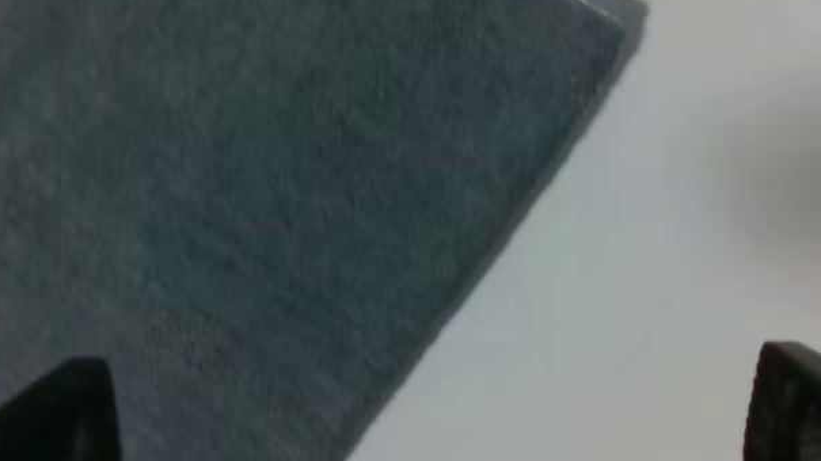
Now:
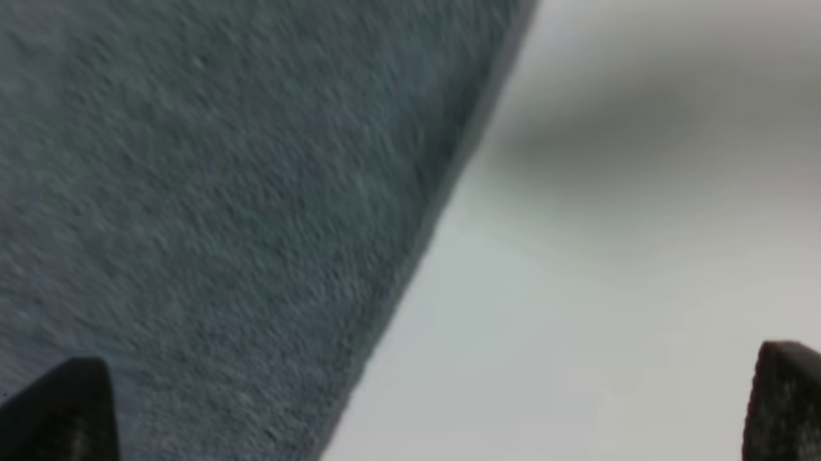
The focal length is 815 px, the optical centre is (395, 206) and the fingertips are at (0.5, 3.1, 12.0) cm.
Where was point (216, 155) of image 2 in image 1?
[378, 158]
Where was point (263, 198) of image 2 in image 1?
[402, 194]
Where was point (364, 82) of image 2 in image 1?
[485, 127]
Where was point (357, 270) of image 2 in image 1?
[453, 254]
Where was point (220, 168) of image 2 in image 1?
[378, 168]
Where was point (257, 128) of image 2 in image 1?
[408, 145]
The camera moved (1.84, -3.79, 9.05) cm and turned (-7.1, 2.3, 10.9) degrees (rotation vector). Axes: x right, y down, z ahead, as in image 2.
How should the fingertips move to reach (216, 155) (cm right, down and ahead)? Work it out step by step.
Same point in image 1: (378, 158)
Lens distortion: small
Without the rotation = (378, 158) rotated by (7.1, -2.3, -10.9) degrees = (326, 63)
Parallax in x = 326 − 216 = 110 px
Pixels from centre = 326 − 395 = -69 px
Depth = (focal length × move right − pixels from centre × move ahead) / parallax = (815 × 1.84 − (-69) × 9.05) / 110 = (1499.6 − (-624.45)) / 110 = 2124.05 / 110 = 19.3 cm
Right of the camera = (x − centre x) × depth / focal length = (216 − 395) × 19.3 / 815 = -4.2 cm
Down from the camera = (y − centre y) × depth / focal length = (155 − 206) × 19.3 / 815 = -1.2 cm
From the fingertips = (right, down, depth) − fingertips = (-4.2, -1.2, 19.3) − (0.5, 3.1, 12.0) = (-4.7, -4.3, 7.3) cm
Between the fingers? no
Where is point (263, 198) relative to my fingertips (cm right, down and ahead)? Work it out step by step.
Same point in image 1: (402, 194)
Lens distortion: small
Without the rotation = (402, 194) rotated by (7.1, -2.3, -10.9) degrees = (357, 95)
Parallax in y = 95 − 198 = -103 px
Pixels from centre = 95 − 206 = -111 px
Depth = (focal length × move down − pixels from centre × move ahead) / parallax = (815 × (-3.79) − (-111) × 9.05) / (-103) = (-3088.85 − (-1004.55)) / (-103) = -2084.3 / (-103) = 20.2 cm
Right of the camera = (x − centre x) × depth / focal length = (263 − 395) × 20.2 / 815 = -3.3 cm
Down from the camera = (y − centre y) × depth / focal length = (198 − 206) × 20.2 / 815 = -0.2 cm
From the fingertips = (right, down, depth) − fingertips = (-3.3, -0.2, 20.2) − (0.5, 3.1, 12.0) = (-3.8, -3.3, 8.2) cm
Between the fingers? no
